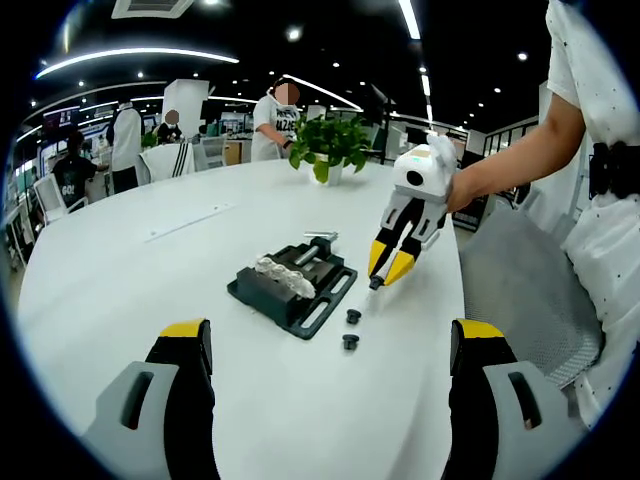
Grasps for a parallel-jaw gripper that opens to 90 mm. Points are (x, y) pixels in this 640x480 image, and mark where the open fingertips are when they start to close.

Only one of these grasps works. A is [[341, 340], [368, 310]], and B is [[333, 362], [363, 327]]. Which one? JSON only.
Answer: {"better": "B", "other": "finger_hits_object"}

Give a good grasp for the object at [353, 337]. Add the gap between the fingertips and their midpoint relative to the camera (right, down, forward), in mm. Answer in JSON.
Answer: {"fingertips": [[349, 332], [349, 356]], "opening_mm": 35, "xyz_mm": [25, 124, 210]}

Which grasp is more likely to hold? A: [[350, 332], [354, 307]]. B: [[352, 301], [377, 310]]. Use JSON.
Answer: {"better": "A", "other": "misses"}

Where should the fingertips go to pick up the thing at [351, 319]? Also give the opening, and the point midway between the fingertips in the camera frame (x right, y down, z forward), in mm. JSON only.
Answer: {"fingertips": [[340, 305], [365, 331]], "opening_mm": 52, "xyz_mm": [31, 107, 247]}

